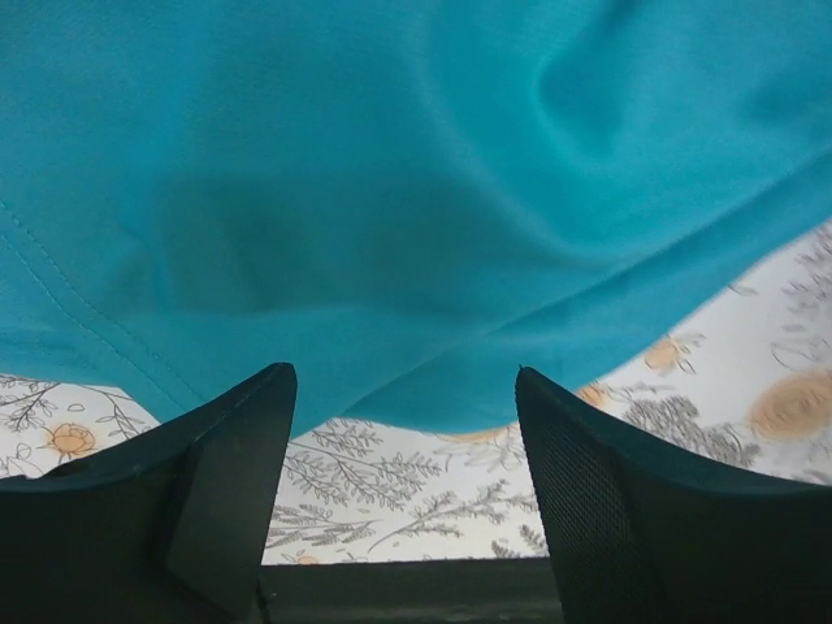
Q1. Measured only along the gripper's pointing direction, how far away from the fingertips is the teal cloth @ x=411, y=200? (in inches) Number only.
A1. 1.6

